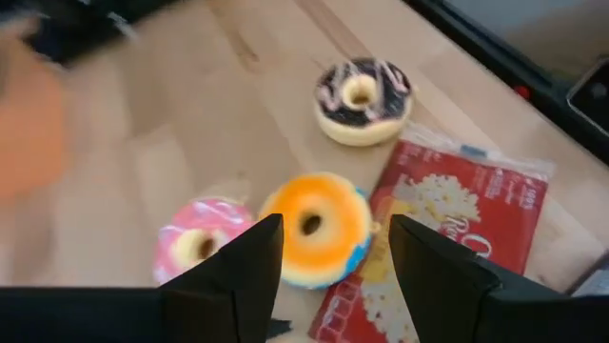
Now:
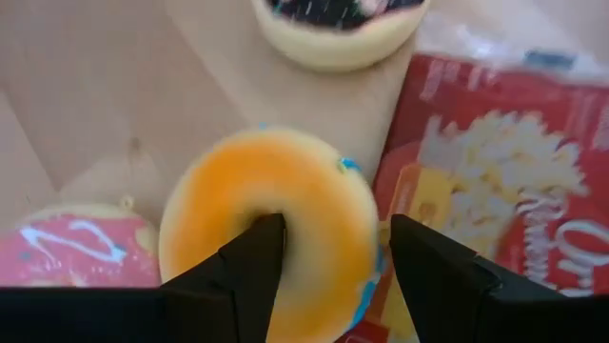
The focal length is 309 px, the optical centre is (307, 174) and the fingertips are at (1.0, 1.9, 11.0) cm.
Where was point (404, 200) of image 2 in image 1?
[383, 214]
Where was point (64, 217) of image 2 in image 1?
[210, 200]
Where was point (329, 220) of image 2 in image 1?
[344, 215]
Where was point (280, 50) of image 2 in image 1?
[326, 133]
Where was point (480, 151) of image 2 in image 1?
[425, 194]
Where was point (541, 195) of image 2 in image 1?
[456, 219]
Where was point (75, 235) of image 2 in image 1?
[219, 208]
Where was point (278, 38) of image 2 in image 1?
[326, 127]
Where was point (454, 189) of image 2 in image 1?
[409, 211]
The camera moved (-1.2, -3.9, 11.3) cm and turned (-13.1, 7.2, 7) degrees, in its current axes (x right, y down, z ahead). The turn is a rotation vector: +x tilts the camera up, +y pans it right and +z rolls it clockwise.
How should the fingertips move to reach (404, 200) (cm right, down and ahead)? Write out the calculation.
Match in image 1: (383, 214)
Lens distortion: small
With the camera's turn undone = (383, 214) rotated by (13.1, -7.2, -7) degrees = (343, 136)
Disparity in y = 136 − 200 = -64 px
Pixels from centre = 136 − 174 = -38 px
Depth = (focal length × move down − pixels from centre × move ahead) / disparity = (309 × (-3.9) − (-38) × 11.3) / (-64) = (-1205.1 − (-429.4)) / (-64) = -775.7 / (-64) = 12.1 cm
Right of the camera = (x − centre x) × depth / focal length = (404 − 307) × 12.1 / 309 = 3.8 cm
Down from the camera = (y − centre y) × depth / focal length = (200 − 174) × 12.1 / 309 = 1.0 cm
From the fingertips = (right, down, depth) − fingertips = (3.8, 1.0, 12.1) − (1.0, 1.9, 11.0) = (2.8, -0.9, 1.1) cm
Between the fingers? maybe
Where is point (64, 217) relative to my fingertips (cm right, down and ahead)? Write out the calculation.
Match in image 1: (210, 200)
Lens distortion: small
With the camera's turn undone = (210, 200) rotated by (13.1, -7.2, -7) degrees = (165, 143)
Disparity in x = 165 − 64 = 101 px
Pixels from centre = 165 − 307 = -142 px
Depth = (focal length × move right − pixels from centre × move ahead) / disparity = (309 × (-1.2) − (-142) × 11.3) / 101 = (-370.8 − (-1604.6)) / 101 = 1233.8 / 101 = 12.2 cm
Right of the camera = (x − centre x) × depth / focal length = (64 − 307) × 12.2 / 309 = -9.6 cm
Down from the camera = (y − centre y) × depth / focal length = (217 − 174) × 12.2 / 309 = 1.7 cm
From the fingertips = (right, down, depth) − fingertips = (-9.6, 1.7, 12.2) − (1.0, 1.9, 11.0) = (-10.6, -0.2, 1.2) cm
Between the fingers? no
